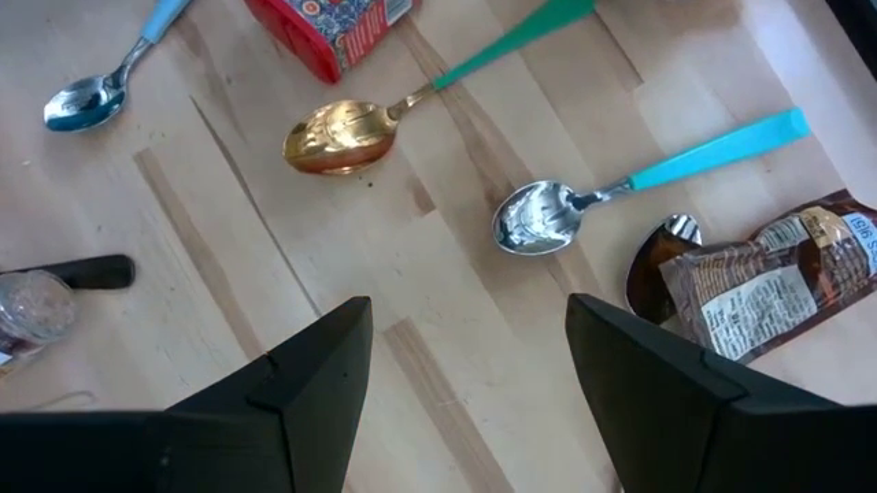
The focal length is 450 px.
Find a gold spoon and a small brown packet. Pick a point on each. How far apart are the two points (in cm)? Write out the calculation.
Gold spoon: at (343, 137), depth ~ 22.6 cm
Small brown packet: at (757, 288), depth ~ 24.6 cm
Gap in the image plane ~ 23.9 cm
Depth gap = 24.6 - 22.6 = 2.0 cm
Distance = sqrt(gap in the image plane**2 + depth gap**2) = sqrt(23.9**2 + 2.0**2) = 24.0 cm
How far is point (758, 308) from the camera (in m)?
0.247
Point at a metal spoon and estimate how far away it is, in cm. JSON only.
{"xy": [537, 219], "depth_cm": 23.9}
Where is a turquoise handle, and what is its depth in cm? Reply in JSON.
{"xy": [784, 128], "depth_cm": 25.2}
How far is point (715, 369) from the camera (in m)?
0.070
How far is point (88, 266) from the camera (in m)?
0.237
